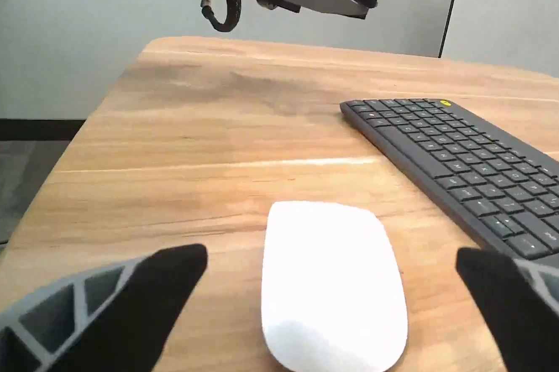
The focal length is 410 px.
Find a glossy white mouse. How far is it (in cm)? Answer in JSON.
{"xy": [330, 290], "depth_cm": 16.6}
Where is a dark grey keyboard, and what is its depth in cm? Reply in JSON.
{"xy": [526, 182], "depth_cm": 28.2}
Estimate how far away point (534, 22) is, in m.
2.271
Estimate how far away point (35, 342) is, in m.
0.061
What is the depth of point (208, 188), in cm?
24.5
